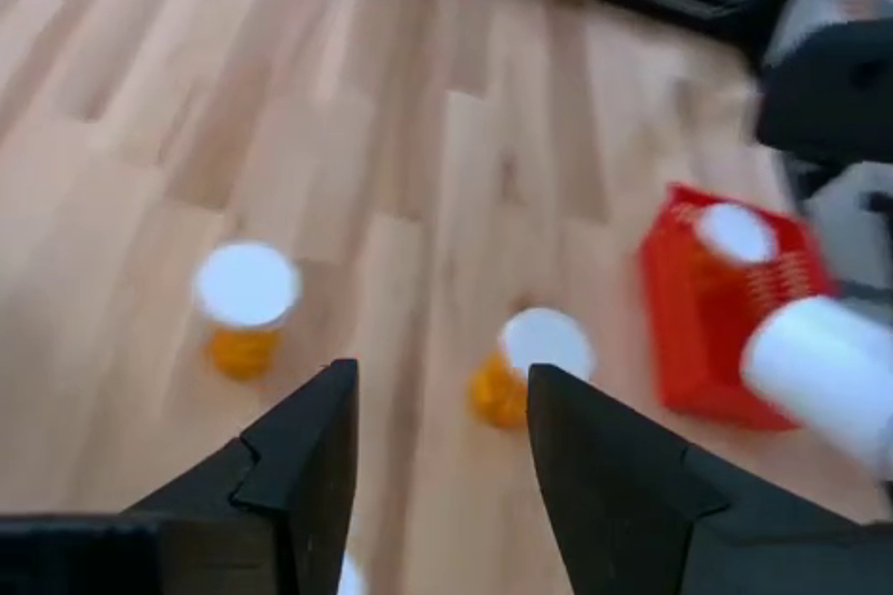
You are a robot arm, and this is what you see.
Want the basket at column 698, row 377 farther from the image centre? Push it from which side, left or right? left
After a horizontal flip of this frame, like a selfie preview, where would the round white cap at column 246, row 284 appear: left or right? right
